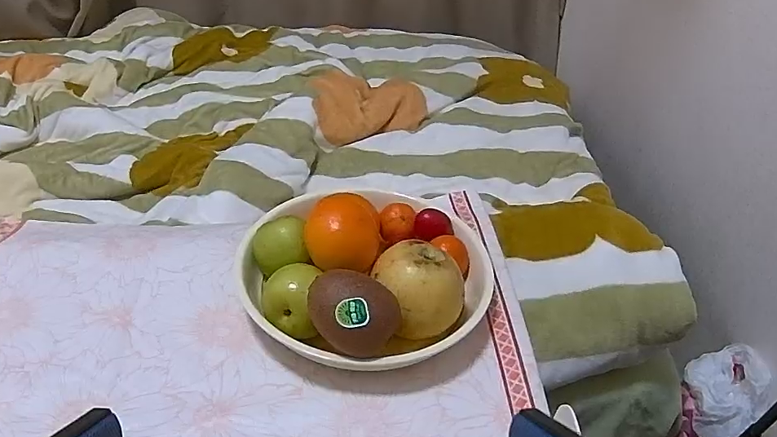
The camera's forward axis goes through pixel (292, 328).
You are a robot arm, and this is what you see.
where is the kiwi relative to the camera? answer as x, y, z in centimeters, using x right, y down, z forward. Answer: (2.7, 2.5, 38.1)
